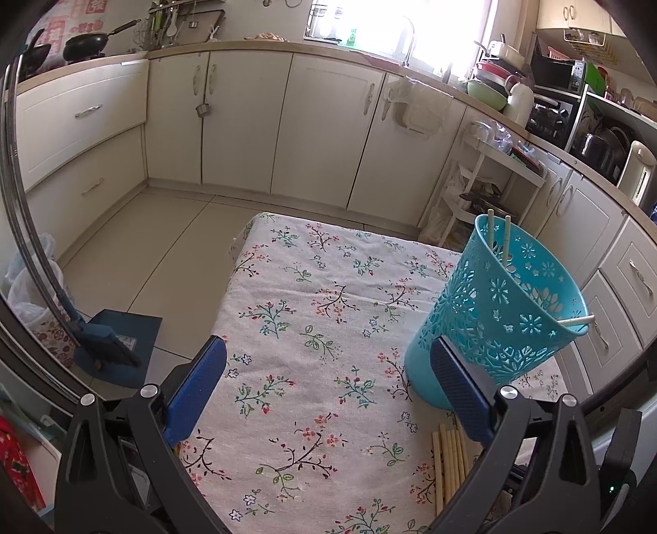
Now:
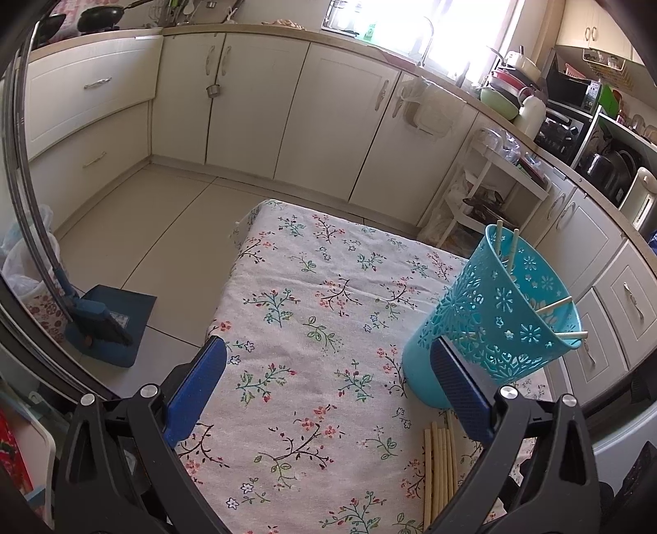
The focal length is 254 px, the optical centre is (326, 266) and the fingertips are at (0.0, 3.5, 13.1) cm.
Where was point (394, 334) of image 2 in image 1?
[395, 337]
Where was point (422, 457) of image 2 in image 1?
[431, 460]
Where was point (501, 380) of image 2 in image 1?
[506, 376]
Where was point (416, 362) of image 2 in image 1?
[418, 364]
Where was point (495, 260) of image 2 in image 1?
[487, 251]
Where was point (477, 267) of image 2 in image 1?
[470, 259]
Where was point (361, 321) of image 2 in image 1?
[359, 327]
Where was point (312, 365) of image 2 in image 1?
[311, 374]
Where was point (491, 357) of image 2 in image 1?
[493, 353]
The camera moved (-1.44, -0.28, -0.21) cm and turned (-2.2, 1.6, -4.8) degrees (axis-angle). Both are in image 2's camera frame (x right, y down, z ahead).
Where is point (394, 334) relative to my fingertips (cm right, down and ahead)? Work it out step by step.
In image 1: (395, 337)
Lens distortion: small
Without the rotation = (395, 337) rotated by (2.2, -1.6, 4.8) degrees = (381, 331)
Shift in x = 381 - 394 = -13 px
Pixels from centre = 381 - 326 = 55 px
Depth = (focal length * move right - pixels from centre * move ahead) / shift = (254 * (-1.44) - 55 * (-0.21)) / (-13) = (-365.76 - (-11.55)) / (-13) = -354.21 / (-13) = 27.2 cm
Right of the camera ~ 7.6 cm
Down from the camera ~ 7.6 cm
From the fingertips = (right, down, depth) - fingertips = (7.6, 7.6, 27.2) - (0.0, 3.5, 13.1) = (7.6, 4.1, 14.1) cm
Between the fingers? no
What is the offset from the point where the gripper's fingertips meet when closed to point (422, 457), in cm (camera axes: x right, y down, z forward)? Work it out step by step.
In image 1: (431, 460)
Lens distortion: too large to triangulate
Depth ~ 17.4 cm
Right of the camera ~ 8.9 cm
Down from the camera ~ 17.7 cm
From the fingertips = (right, down, depth) - fingertips = (8.9, 17.7, 17.4) - (0.0, 3.5, 13.1) = (8.9, 14.2, 4.3) cm
Between the fingers? no
